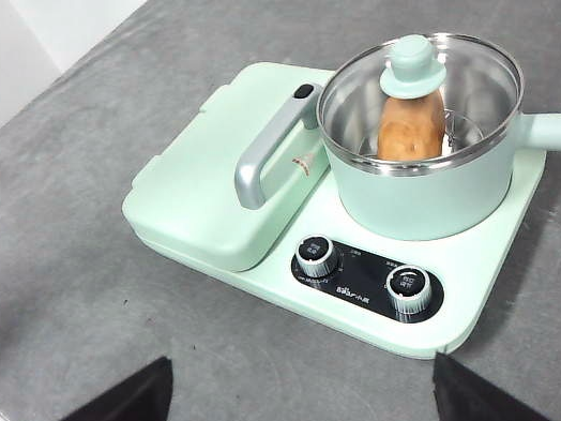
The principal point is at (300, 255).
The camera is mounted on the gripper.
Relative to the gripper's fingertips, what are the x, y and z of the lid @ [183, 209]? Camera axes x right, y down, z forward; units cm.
(-11.2, -7.3, 33.5)

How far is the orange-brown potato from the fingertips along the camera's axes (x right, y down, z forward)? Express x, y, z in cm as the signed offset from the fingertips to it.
(8.5, -13.1, 24.9)

